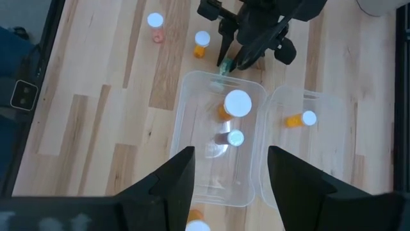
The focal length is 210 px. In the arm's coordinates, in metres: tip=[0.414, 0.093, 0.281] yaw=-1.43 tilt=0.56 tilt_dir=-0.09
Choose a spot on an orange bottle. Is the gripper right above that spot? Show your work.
Orange bottle: at (236, 105)
Where the gripper would land: (190, 154)
Gap right in the image ≈ 0.069 m
Gap up in the image ≈ 0.078 m
Image right, in the arm's axes = (cos(yaw), sin(yaw)) = (cos(-1.43), sin(-1.43)) = (0.140, -0.990)
Image up, in the arm's axes = (-sin(yaw), cos(yaw)) = (0.990, 0.140)
Move = gap right * image right + gap up * image up = 0.069 * (0.140, -0.990) + 0.078 * (0.990, 0.140) = (0.087, -0.057) m
Goal = tip + move = (0.414, 0.093) + (0.087, -0.057) = (0.501, 0.036) m
Distance to move = sqrt(0.087^2 + (-0.057)^2) = 0.104 m
Lined up (within 0.02 m)? 0.104 >= 0.02, so no
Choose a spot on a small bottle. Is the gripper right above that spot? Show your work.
Small bottle: at (234, 138)
Where the gripper would land: (190, 154)
Gap right in the image ≈ 0.065 m
Gap up in the image ≈ 0.025 m
Image right, in the arm's axes = (cos(yaw), sin(yaw)) = (cos(-1.43), sin(-1.43)) = (0.140, -0.990)
Image up, in the arm's axes = (-sin(yaw), cos(yaw)) = (0.990, 0.140)
Move = gap right * image right + gap up * image up = 0.065 * (0.140, -0.990) + 0.025 * (0.990, 0.140) = (0.034, -0.061) m
Goal = tip + move = (0.414, 0.093) + (0.034, -0.061) = (0.448, 0.032) m
Distance to move = sqrt(0.034^2 + (-0.061)^2) = 0.070 m
Lined up (within 0.02 m)? 0.070 >= 0.02, so no
